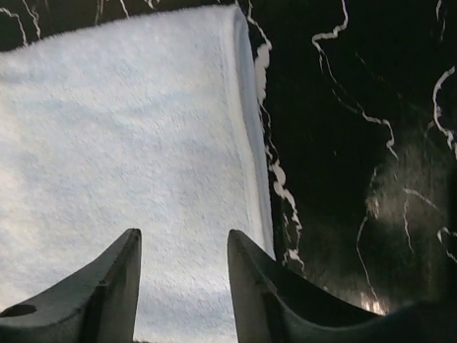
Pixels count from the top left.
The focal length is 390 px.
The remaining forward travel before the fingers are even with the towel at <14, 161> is 10 centimetres.
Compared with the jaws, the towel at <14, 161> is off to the left.
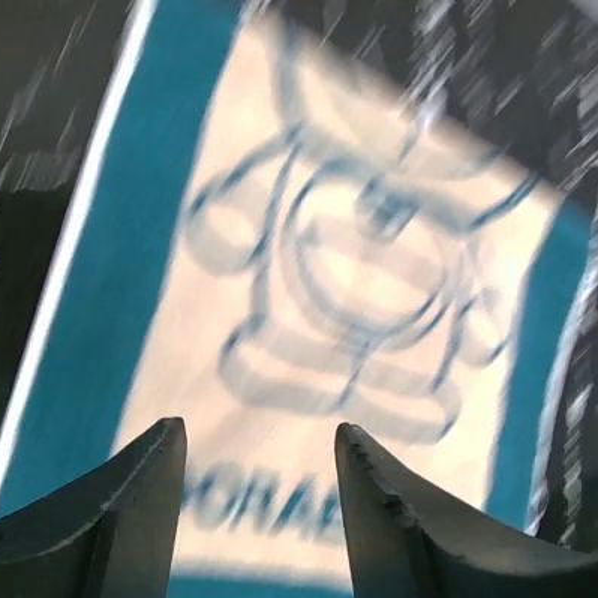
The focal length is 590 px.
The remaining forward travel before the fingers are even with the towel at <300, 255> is 18 centimetres.
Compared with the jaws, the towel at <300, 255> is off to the right.
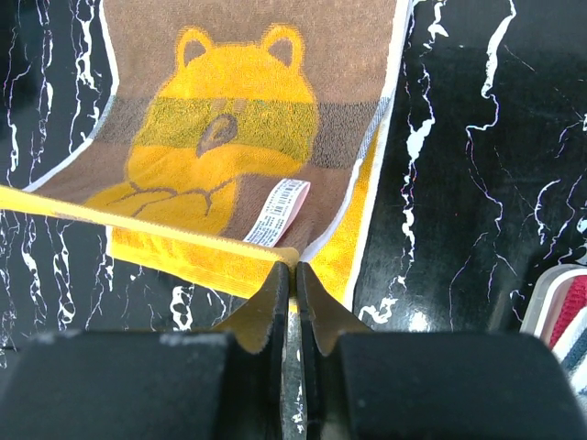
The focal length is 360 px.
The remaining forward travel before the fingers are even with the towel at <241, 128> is 15 centimetres.
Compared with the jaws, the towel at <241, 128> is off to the left.
